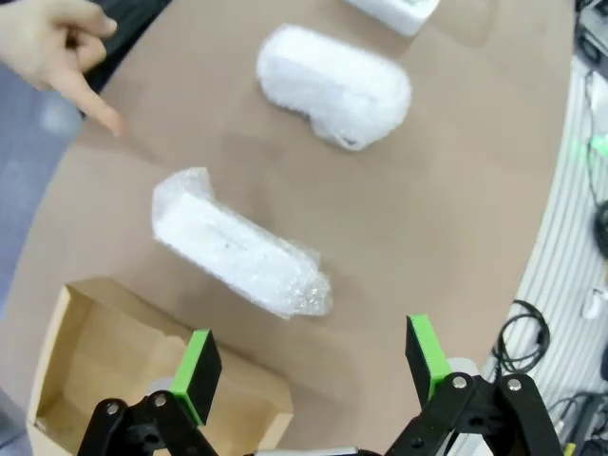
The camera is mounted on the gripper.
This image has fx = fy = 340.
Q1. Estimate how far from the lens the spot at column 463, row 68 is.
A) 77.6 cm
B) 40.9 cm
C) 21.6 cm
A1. B) 40.9 cm

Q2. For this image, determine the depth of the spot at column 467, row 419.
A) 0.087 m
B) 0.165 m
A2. A) 0.087 m

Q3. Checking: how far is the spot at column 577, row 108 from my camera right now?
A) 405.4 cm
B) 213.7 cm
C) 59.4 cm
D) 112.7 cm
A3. C) 59.4 cm

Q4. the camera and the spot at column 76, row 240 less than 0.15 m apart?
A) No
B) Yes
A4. A) No

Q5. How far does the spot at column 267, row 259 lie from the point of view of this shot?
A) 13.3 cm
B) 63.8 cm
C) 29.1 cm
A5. C) 29.1 cm

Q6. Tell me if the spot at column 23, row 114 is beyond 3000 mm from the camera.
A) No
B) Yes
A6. A) No

